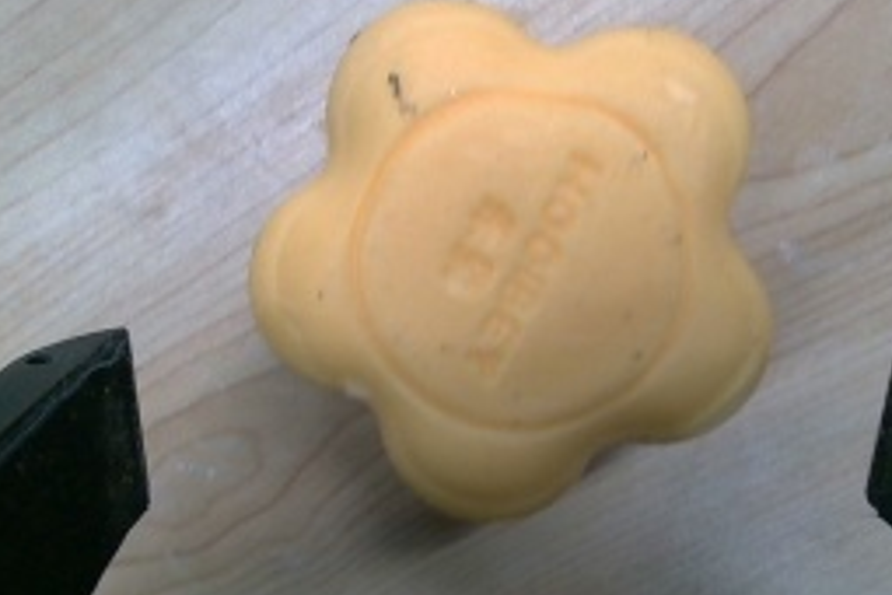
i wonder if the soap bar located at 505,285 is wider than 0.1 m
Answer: No.
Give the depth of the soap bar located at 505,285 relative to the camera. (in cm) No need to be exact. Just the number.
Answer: 9
